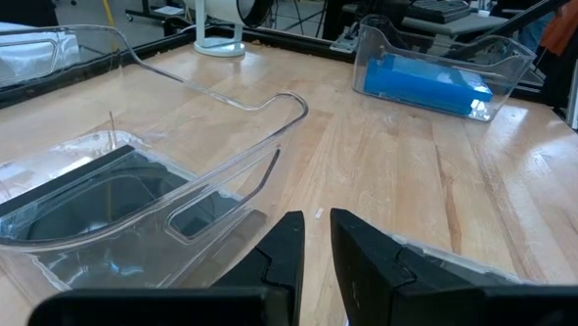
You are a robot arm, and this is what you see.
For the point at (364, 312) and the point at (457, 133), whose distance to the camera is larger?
The point at (457, 133)
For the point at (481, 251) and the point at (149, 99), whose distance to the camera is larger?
The point at (149, 99)
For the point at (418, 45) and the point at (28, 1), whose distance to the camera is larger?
The point at (28, 1)
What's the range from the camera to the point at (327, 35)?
1094 mm
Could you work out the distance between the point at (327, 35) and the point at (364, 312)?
1130 mm
